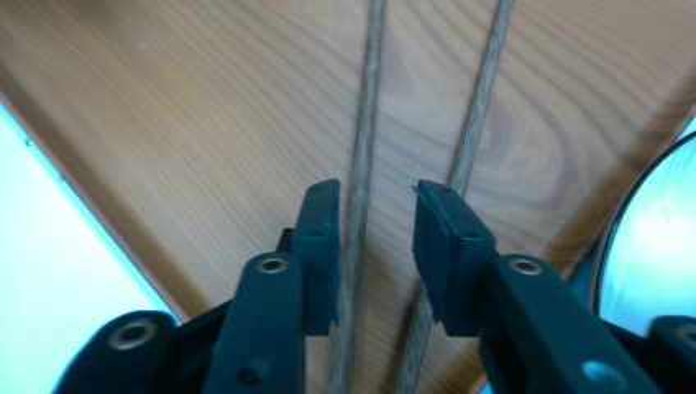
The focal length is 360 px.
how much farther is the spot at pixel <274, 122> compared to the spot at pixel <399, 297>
Compared with the spot at pixel <399, 297>, the spot at pixel <274, 122> is farther from the lens by 20 millimetres.
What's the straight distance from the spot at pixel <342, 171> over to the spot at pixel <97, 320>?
The Euclidean distance from the spot at pixel <342, 171> to the spot at pixel <97, 320> measures 101 millimetres.
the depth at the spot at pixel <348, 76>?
The depth of the spot at pixel <348, 76> is 152 millimetres.
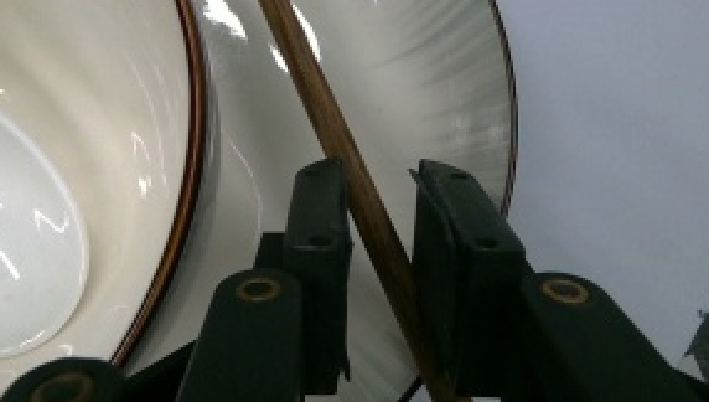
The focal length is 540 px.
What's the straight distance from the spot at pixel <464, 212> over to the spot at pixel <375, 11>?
The Euclidean distance from the spot at pixel <464, 212> to the spot at pixel <375, 11> measures 75 millimetres.
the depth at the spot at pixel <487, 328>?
The depth of the spot at pixel <487, 328> is 77 millimetres.
